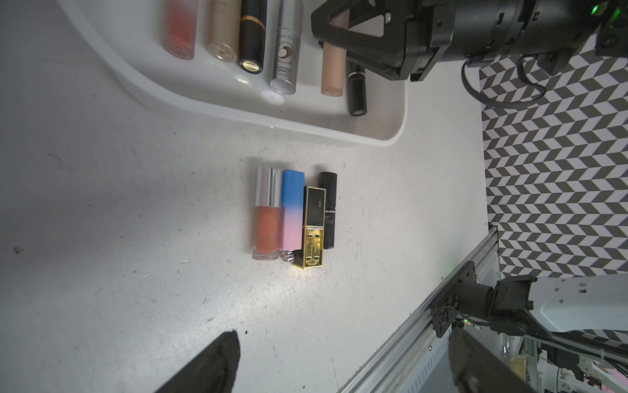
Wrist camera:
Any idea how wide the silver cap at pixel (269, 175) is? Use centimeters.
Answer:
2.1 centimetres
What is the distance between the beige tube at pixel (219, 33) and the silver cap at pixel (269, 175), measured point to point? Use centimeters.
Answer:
10.8 centimetres
